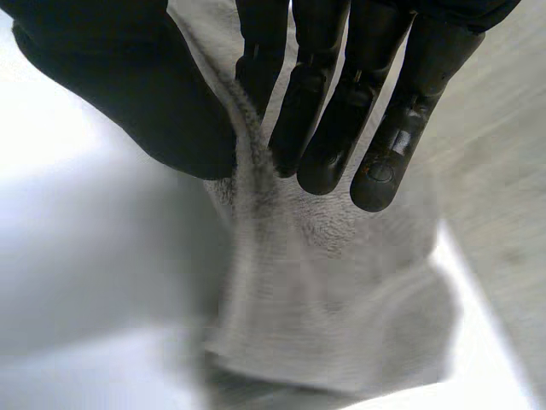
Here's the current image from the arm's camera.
> Could you figure out which of point (479, 350) and point (440, 161) is farther away?
Point (440, 161).
> Could you figure out which of point (482, 388) and point (498, 344) is farther away?
Point (498, 344).
> What is the distance between the camera and point (485, 311)?
55.8 cm.
> How distant is point (485, 311) from point (440, 161)?
27.1 cm.
> i need the depth for point (519, 115)
54.7 cm.
> Estimate the real-world distance between point (519, 115) and point (482, 388).
42.3 cm.
> How far off is point (510, 137) from whoever took this picture?
55.4 cm.
